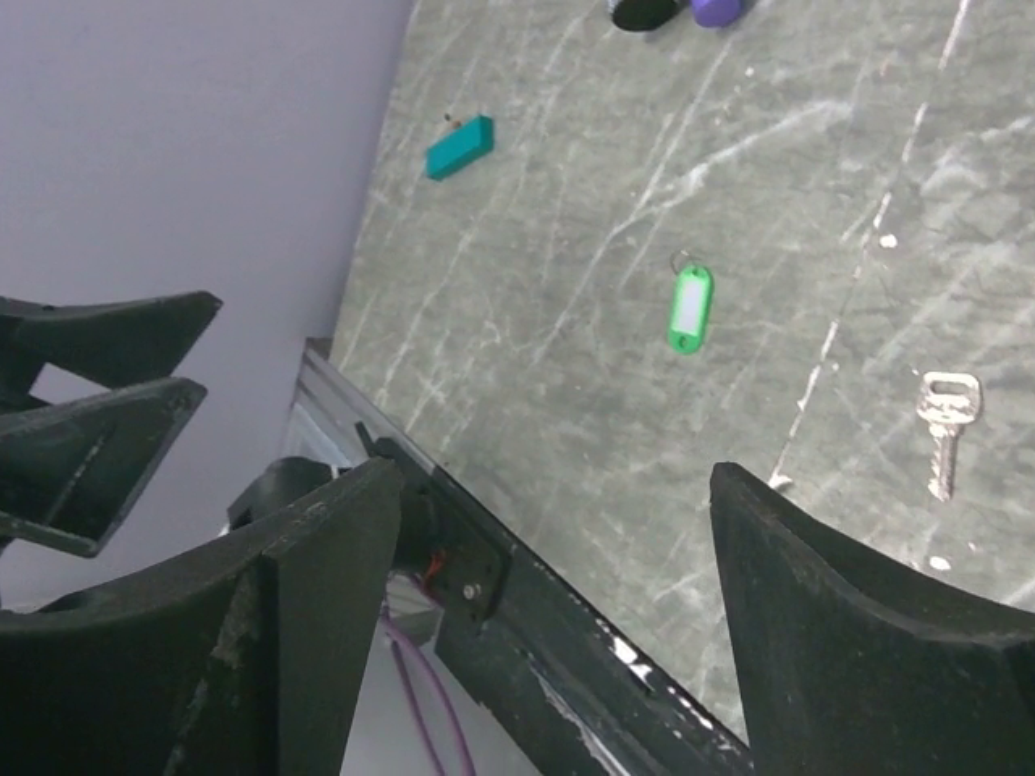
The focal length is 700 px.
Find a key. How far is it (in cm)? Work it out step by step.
Position in the image: (950, 395)
Edge pixels: (949, 374), (949, 498)
Size in the image = 498 - 374 = 124 px
Physical size ≈ 5.2 cm
Distance from the camera = focal length * physical size / size in the image = 700 * 5.2 / 124 = 29.4 cm
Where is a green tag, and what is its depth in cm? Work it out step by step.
Position in the image: (692, 299)
Edge pixels: (683, 353), (697, 265)
Size in the image = sqrt((697 - 683)^2 + (353 - 265)^2) = 89 px
Physical size ≈ 4.9 cm
Distance from the camera = focal length * physical size / size in the image = 700 * 4.9 / 89 = 38.5 cm
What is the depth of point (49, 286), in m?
0.586
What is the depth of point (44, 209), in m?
0.564
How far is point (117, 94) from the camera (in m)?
0.564
